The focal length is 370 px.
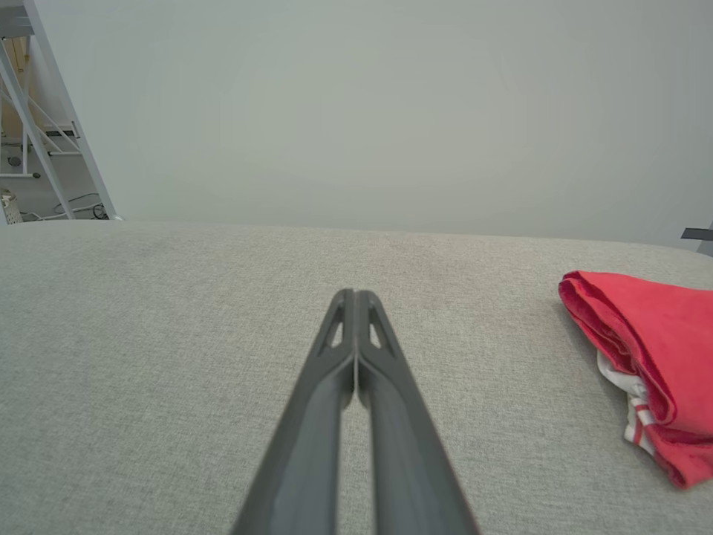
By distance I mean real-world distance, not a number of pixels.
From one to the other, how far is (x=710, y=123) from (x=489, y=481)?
2.095ft

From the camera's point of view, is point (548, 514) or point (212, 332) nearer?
point (548, 514)

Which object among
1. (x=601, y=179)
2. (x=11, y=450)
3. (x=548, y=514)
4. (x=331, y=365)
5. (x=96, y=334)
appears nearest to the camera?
(x=331, y=365)

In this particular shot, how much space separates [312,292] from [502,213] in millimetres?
451

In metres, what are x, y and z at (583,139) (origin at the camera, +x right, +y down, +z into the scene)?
(0.350, -0.198, 0.568)

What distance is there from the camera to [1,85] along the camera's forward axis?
2.00 m

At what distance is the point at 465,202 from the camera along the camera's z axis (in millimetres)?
657

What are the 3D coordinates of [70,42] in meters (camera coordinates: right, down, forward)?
(-0.523, -0.412, 0.624)

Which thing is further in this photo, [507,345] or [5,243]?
[5,243]

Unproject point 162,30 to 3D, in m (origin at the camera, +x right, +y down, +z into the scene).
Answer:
(-0.327, -0.399, 0.588)

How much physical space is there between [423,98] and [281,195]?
318 millimetres

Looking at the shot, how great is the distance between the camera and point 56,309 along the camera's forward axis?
0.33 m

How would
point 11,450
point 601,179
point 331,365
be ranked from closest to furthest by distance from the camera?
point 331,365, point 11,450, point 601,179

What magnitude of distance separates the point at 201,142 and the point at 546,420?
0.70 metres

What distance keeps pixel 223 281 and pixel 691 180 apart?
70.7 cm

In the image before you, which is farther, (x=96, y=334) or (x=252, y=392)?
(x=96, y=334)

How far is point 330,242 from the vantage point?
0.44 meters

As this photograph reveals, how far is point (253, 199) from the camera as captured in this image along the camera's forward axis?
737 mm

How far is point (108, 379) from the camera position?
0.856 feet

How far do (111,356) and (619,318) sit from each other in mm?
371

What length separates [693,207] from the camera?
593 mm

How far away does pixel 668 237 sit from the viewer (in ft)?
2.06

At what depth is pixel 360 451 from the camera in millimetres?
214
